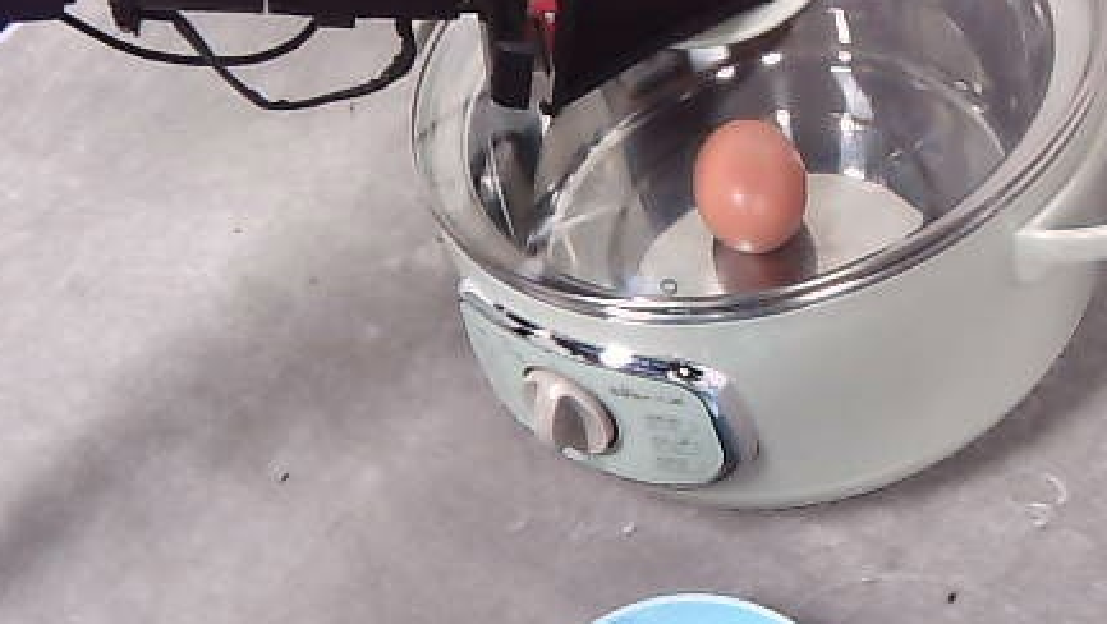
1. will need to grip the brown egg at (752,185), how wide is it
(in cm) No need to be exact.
4 centimetres
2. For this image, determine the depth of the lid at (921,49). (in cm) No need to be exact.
45 centimetres
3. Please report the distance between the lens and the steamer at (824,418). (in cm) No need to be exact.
38 centimetres
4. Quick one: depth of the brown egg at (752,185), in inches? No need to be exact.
17 inches
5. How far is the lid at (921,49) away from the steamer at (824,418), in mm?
173 millimetres
